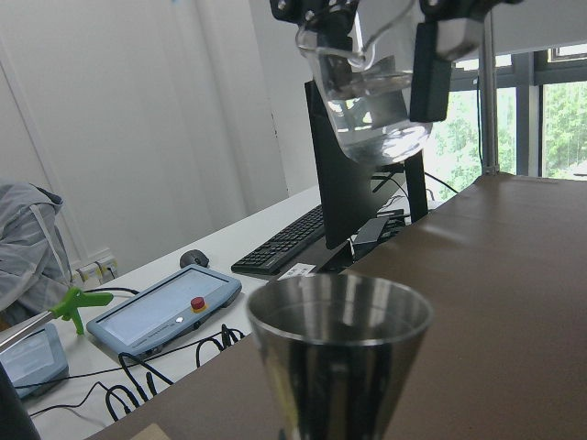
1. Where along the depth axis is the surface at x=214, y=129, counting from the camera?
It's roughly 240.4 cm from the lens.
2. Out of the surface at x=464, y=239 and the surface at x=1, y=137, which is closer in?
The surface at x=464, y=239 is in front.
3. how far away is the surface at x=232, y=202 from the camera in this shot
255.1 cm, roughly.
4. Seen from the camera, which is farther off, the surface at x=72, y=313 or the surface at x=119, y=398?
The surface at x=72, y=313, I'd say.
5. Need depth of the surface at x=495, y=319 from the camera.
It's roughly 59.6 cm from the lens.
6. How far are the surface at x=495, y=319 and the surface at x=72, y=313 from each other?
Straight line: 83.5 cm.
